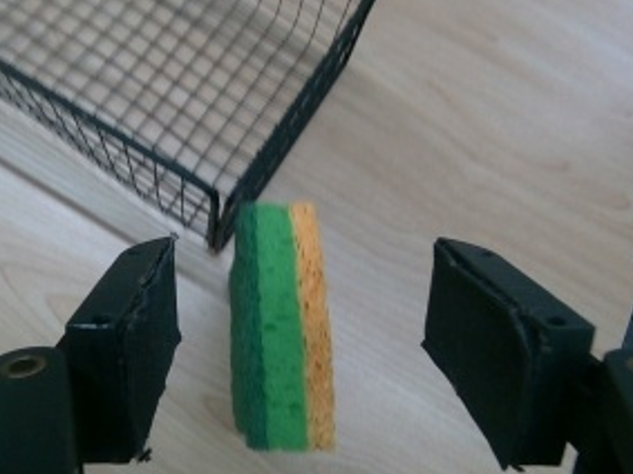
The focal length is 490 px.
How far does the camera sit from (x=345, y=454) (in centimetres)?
22.9

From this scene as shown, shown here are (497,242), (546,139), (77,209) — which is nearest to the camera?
(77,209)

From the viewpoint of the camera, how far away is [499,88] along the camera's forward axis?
1.045 feet

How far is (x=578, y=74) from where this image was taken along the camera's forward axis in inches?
13.23

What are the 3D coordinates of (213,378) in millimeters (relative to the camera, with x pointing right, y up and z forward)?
(-49, -67, 225)

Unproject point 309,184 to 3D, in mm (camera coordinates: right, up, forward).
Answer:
(-4, 29, 269)

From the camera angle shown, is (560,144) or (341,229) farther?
(560,144)

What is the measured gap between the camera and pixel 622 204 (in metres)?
0.312

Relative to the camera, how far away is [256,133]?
26.9cm

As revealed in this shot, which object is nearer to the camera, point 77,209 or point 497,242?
point 77,209

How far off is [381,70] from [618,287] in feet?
0.604

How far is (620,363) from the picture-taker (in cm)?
6.9

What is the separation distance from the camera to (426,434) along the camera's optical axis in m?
0.242

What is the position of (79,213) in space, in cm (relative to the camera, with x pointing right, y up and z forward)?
(-12.0, 1.2, 23.4)

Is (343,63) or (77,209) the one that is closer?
(77,209)

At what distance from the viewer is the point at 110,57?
0.263m

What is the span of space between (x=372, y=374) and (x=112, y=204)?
15.6cm

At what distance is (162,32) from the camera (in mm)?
275

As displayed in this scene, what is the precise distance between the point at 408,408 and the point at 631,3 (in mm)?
328

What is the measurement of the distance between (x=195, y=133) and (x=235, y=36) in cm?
7.0

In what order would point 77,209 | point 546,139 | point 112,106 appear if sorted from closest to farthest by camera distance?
1. point 77,209
2. point 112,106
3. point 546,139

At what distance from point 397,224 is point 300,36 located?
128 millimetres

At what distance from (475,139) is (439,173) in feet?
0.113
